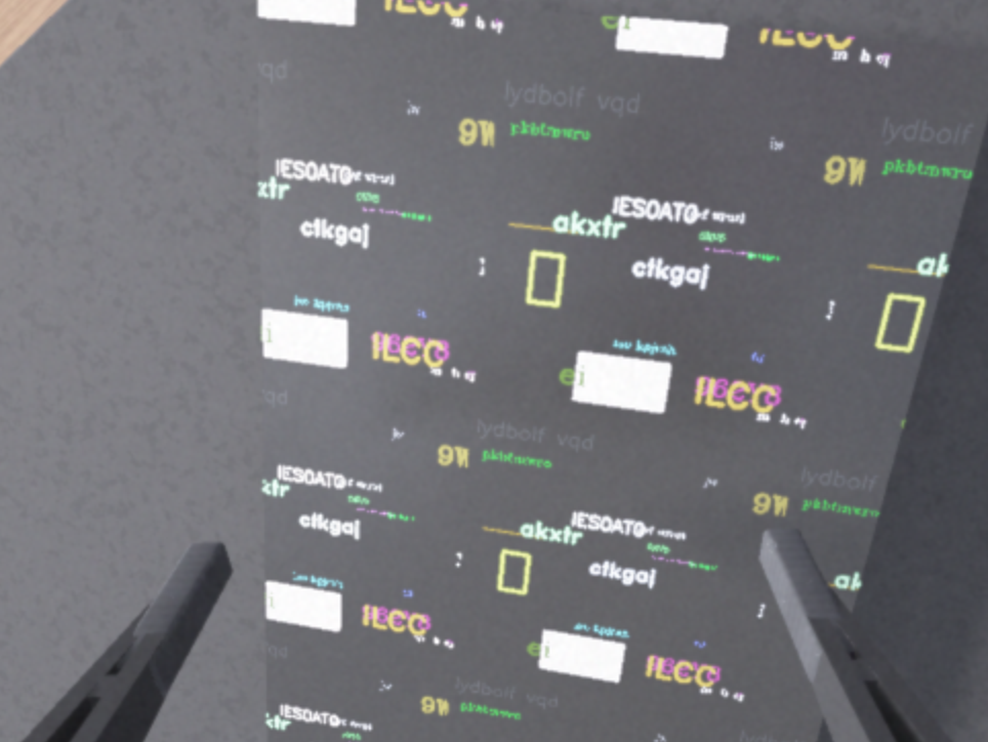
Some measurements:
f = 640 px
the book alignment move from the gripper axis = right by 0.7 inches, up by 0.3 inches
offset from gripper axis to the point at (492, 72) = left by 0.0 inches, up by 3.0 inches
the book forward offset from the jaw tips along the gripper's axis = 1.5 inches
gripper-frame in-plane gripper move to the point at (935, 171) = right by 3.4 inches, up by 2.4 inches
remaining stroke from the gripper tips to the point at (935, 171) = 1.6 inches
